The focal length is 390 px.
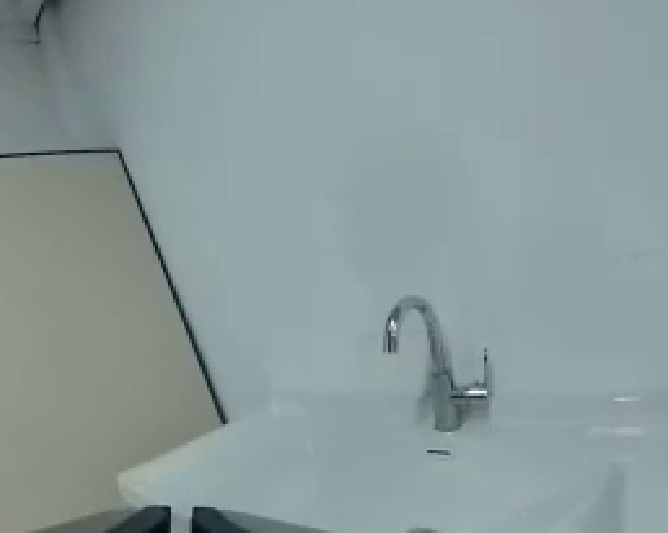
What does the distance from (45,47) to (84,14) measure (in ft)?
1.256

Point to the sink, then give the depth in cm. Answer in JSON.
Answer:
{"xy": [446, 492], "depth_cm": 55.3}

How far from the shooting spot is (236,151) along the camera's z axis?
1.044 metres

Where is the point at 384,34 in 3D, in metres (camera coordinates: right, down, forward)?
(0.124, -0.460, 0.779)

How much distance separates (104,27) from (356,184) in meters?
1.295

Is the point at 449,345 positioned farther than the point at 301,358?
No

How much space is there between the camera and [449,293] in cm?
79.5

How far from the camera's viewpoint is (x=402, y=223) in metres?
0.828

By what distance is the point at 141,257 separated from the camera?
1.240 meters

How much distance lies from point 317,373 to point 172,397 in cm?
49.6

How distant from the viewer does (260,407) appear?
44.70 inches

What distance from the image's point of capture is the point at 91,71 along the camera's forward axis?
1388 millimetres

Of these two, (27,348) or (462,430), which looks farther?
(27,348)

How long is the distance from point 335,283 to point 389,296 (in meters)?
0.136

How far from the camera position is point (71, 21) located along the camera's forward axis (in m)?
1.430

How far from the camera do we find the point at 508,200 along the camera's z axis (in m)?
0.715

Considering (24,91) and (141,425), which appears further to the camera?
(24,91)

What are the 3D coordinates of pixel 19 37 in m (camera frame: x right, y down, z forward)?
(-1.468, -1.271, 1.438)
